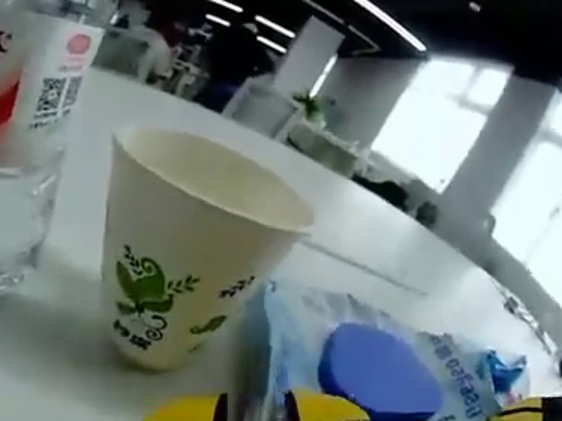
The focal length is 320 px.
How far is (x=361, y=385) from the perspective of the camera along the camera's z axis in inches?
5.84

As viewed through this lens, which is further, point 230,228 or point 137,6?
point 137,6

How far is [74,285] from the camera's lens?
12.4 cm

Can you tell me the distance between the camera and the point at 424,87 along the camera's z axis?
3722 millimetres

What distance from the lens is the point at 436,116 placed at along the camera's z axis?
11.090 feet

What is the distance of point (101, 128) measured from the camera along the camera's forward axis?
31.8 centimetres

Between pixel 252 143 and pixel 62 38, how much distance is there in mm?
579

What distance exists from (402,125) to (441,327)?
4.038 m

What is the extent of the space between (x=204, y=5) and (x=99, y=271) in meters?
3.260

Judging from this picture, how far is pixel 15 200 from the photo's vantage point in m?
0.081

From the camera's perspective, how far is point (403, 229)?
72.6 cm

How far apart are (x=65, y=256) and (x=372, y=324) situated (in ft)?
0.687

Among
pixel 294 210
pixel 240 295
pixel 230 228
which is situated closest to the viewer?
pixel 230 228

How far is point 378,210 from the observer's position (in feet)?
2.459

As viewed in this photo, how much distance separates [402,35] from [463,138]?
1.782 metres

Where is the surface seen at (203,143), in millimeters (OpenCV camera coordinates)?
(-32, -29, 128)

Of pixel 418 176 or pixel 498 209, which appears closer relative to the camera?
pixel 498 209

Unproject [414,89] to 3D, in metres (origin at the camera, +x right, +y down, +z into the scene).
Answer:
(1.847, -1.713, 3.903)

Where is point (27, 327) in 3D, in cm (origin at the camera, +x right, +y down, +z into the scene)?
(-10.0, 4.3, 9.0)

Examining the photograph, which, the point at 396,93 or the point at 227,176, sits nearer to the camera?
the point at 227,176

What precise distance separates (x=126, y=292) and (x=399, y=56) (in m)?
5.460

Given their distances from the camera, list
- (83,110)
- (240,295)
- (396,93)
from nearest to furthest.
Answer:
(240,295)
(83,110)
(396,93)

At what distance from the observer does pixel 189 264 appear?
8.5cm
